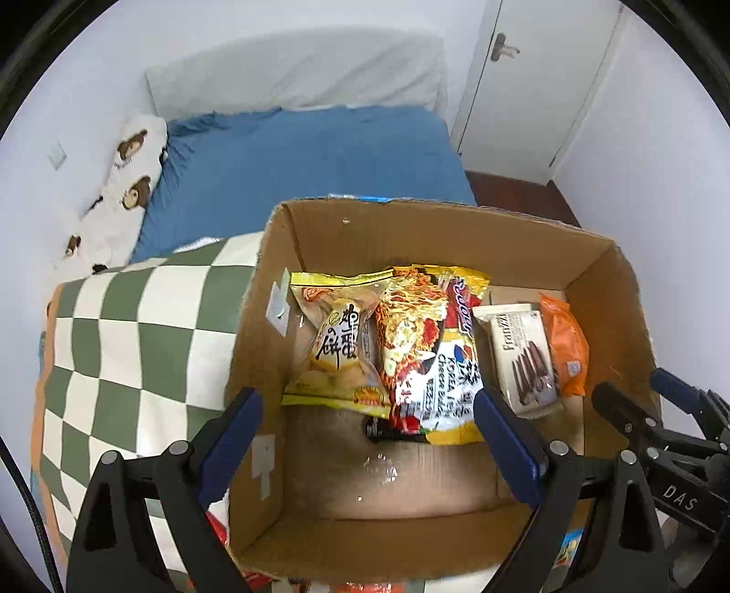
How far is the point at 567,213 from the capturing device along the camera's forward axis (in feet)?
5.075

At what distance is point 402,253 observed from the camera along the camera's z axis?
0.241 metres

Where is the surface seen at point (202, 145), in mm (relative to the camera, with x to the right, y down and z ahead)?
(-722, -721, 929)

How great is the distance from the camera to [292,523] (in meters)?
0.174

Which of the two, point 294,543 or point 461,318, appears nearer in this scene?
point 294,543

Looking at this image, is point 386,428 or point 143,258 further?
point 143,258

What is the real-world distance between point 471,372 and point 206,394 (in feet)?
0.773

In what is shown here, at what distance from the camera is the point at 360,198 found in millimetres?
190

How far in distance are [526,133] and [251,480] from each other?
6.570 feet

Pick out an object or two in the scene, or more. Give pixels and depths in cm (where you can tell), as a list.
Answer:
- white Franzzi wafer pack (524, 361): 22.4 cm
- bear-print pillow (123, 183)
- blue sheet (301, 164): 87.4 cm
- yellow biscuit bag (337, 347): 19.6 cm
- orange pack (565, 347): 22.1 cm
- open cardboard box (456, 228): 21.1 cm

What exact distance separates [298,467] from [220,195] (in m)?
0.900

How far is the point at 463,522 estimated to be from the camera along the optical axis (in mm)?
174

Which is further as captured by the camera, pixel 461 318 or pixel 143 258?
pixel 143 258

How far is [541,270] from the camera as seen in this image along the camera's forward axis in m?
0.253

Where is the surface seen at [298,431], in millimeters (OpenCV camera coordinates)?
(-58, 106, 221)

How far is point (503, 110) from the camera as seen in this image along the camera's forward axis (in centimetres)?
118.0

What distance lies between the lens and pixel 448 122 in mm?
1290

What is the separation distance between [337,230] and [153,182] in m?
1.072
